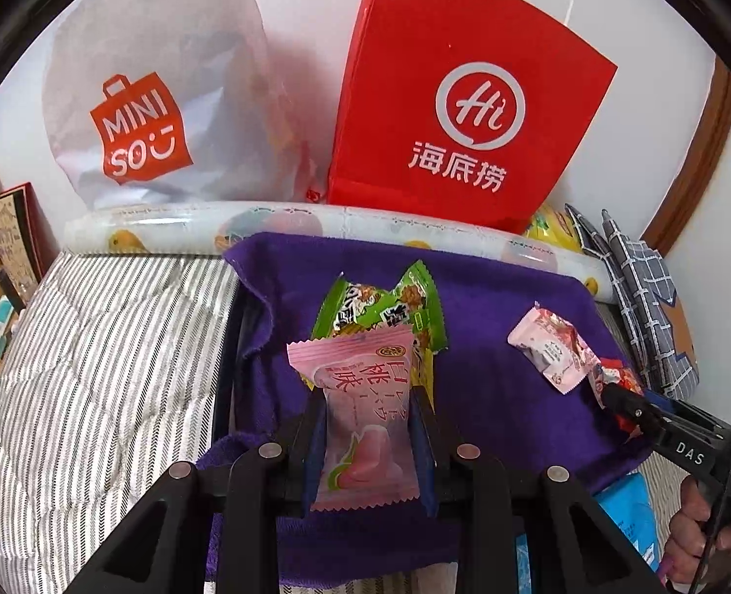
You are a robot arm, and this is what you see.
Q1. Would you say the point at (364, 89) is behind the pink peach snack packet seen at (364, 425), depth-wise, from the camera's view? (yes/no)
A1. Yes

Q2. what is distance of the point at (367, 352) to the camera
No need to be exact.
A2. 12 cm

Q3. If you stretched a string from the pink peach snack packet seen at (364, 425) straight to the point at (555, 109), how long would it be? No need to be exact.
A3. 30 cm

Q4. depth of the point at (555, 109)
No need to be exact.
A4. 20 cm

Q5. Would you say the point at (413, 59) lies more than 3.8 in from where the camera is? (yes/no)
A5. Yes

